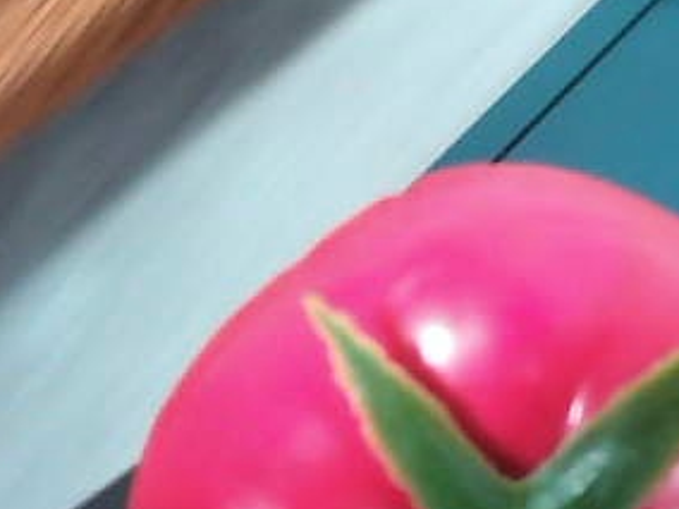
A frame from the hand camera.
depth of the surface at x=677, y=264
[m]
Roughly 0.087 m.

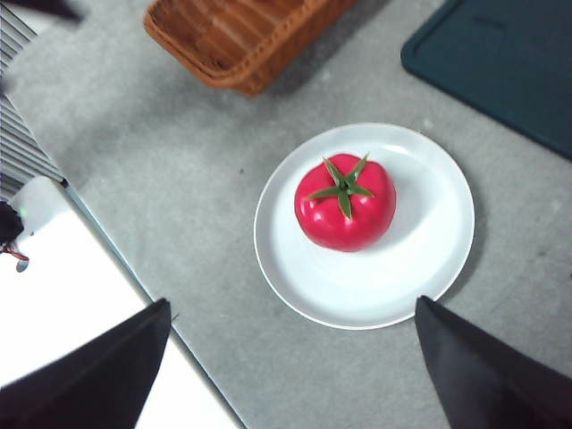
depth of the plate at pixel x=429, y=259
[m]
Roughly 0.325 m.

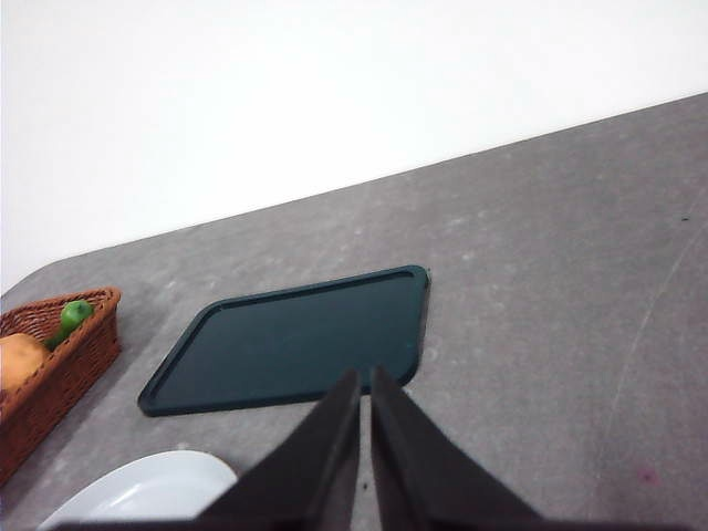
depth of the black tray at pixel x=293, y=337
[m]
Roughly 0.467 m.

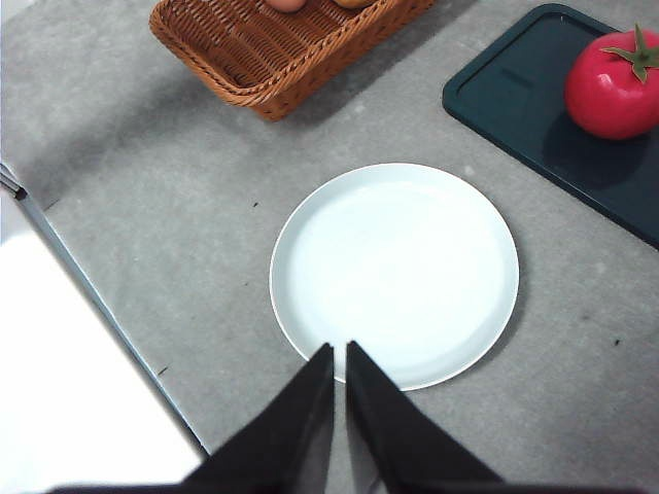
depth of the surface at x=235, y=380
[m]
Roughly 0.352 m.

